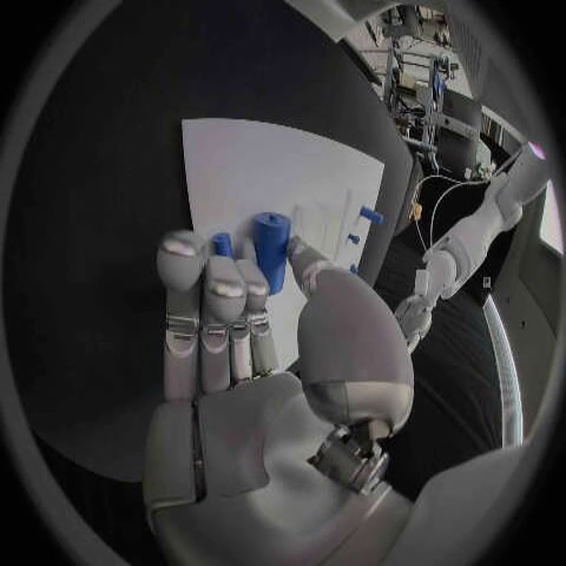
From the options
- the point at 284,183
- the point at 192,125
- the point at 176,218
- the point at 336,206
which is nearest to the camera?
the point at 192,125

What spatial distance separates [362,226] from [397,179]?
28.0cm

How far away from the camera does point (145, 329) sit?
116mm

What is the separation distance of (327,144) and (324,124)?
20 mm

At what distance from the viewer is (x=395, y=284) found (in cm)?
142.4

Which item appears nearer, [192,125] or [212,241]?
[192,125]

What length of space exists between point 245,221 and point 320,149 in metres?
0.113

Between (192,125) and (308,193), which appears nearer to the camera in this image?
(192,125)

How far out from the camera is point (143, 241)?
9.1cm

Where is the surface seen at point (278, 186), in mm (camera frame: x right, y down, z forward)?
(0, -77, 148)

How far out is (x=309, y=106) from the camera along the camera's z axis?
12.6cm

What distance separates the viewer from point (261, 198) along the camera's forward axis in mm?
141

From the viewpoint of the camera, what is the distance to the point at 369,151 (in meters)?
0.226

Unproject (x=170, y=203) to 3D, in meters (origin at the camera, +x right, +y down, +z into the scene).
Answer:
(-0.080, -0.046, 0.094)

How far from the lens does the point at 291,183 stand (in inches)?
6.11

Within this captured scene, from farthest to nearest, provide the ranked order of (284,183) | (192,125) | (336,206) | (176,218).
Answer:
(336,206) > (284,183) > (176,218) > (192,125)

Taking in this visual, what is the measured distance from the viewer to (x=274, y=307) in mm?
218

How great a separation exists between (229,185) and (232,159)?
1.7 centimetres

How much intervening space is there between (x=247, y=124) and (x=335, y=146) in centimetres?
12.7

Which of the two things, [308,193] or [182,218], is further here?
[308,193]

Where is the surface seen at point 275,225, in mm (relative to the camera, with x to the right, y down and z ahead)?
(-3, -37, 126)

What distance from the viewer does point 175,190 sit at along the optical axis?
0.093 m

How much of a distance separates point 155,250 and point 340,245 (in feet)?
0.894
